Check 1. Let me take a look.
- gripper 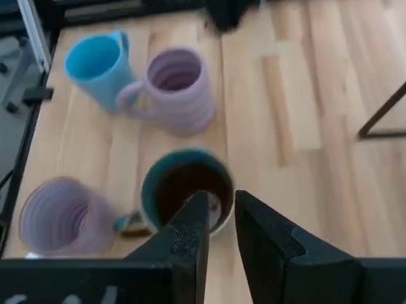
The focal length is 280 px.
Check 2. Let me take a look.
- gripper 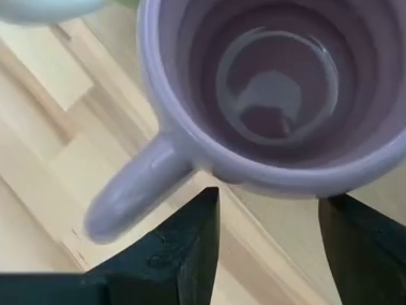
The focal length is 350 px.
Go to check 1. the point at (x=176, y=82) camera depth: 40 centimeters
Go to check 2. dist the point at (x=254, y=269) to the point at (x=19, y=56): 32 centimeters
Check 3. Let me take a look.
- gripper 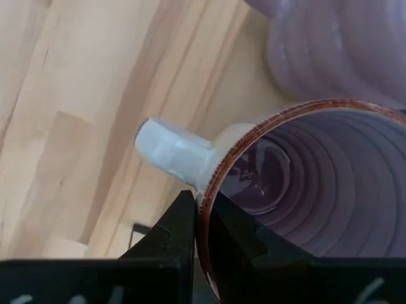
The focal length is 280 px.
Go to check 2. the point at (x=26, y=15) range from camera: 15 centimeters
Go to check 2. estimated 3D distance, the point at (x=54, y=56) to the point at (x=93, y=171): 12 centimeters
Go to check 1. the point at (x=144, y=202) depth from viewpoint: 28 centimeters
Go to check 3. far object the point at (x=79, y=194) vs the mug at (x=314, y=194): the point at (x=79, y=194)
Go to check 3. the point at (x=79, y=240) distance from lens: 34 centimeters
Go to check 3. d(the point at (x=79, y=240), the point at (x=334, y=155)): 32 centimeters
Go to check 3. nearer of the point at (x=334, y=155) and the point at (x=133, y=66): the point at (x=334, y=155)
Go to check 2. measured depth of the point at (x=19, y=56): 37 centimeters
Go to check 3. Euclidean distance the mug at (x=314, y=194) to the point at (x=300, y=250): 9 centimeters
